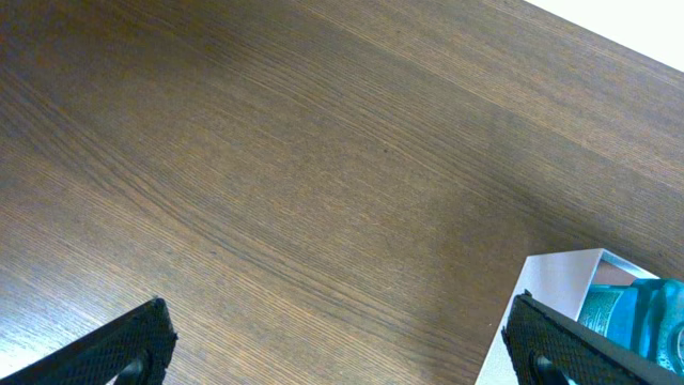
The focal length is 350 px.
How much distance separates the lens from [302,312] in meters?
0.31

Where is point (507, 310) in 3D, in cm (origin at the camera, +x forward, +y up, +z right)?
(32.2, -10.9, 15.3)

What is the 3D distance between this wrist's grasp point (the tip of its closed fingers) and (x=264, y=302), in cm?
23.7

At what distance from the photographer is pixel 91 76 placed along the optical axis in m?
0.36

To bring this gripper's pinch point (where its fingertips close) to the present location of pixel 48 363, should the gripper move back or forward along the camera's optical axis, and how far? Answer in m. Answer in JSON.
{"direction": "back", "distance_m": 0.034}

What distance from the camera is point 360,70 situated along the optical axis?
1.236 ft

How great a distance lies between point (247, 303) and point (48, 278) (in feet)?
0.58

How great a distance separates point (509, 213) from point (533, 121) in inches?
4.29

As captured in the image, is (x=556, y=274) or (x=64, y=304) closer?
(x=556, y=274)

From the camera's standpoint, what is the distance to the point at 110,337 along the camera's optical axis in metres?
0.07

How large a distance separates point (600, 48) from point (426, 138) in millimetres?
244

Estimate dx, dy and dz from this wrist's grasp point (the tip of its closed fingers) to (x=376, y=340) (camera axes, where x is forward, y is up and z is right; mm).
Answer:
(214, -98, 30)

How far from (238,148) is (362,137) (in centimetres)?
12.5

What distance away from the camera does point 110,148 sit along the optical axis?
0.34 metres

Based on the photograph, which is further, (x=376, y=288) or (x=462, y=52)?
(x=462, y=52)

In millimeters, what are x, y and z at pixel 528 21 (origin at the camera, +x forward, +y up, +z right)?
(405, 203, 218)

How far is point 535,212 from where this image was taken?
0.35 metres

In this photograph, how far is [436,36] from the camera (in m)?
0.39

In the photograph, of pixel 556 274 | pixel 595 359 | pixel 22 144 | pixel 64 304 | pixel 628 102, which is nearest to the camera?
pixel 595 359

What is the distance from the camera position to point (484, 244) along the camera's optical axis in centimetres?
33.7

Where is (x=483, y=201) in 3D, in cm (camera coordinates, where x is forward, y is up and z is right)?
(34.7, -0.8, 14.0)

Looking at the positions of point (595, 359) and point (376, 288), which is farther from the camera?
point (376, 288)

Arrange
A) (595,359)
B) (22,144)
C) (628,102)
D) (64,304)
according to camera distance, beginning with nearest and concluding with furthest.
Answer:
(595,359) → (64,304) → (22,144) → (628,102)

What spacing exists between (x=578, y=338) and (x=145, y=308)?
97 millimetres

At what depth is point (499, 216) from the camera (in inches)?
13.56

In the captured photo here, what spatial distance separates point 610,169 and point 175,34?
1.603 ft

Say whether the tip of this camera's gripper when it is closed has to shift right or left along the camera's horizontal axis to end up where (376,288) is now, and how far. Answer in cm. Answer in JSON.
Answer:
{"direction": "right", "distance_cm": 3.1}
